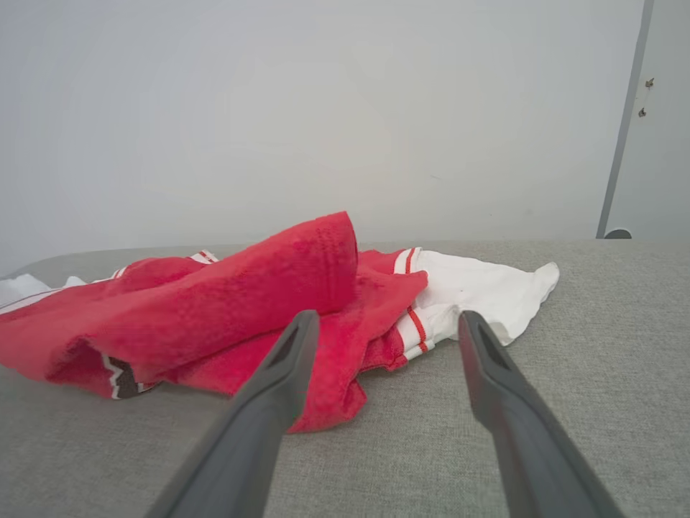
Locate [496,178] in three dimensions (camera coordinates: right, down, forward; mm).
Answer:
(219, -117, 498)

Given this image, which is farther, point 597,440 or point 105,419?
point 105,419

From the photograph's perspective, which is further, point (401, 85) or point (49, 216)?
point (49, 216)

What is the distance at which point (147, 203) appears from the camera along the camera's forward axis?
0.684 metres

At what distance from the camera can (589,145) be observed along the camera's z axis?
443mm

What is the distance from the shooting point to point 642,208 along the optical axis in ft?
1.674

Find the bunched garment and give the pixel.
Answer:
[226,295]

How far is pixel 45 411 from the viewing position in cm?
23.9

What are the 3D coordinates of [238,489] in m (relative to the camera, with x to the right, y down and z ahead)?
(-0.018, 0.040, 0.064)

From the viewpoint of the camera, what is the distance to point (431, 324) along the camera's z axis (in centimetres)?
20.6

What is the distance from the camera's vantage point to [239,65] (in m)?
0.521

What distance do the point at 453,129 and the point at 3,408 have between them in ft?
1.718

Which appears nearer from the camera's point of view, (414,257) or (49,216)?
(414,257)

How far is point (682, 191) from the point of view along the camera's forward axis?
0.480 metres

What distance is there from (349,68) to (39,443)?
1.598ft

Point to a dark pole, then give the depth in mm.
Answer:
[621, 137], 441 mm

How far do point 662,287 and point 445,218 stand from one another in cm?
33.0

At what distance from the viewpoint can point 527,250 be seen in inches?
12.52

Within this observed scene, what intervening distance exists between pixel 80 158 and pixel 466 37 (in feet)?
2.215

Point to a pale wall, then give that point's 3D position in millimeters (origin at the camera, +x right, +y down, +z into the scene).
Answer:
(284, 108), at (-87, -220, 534)
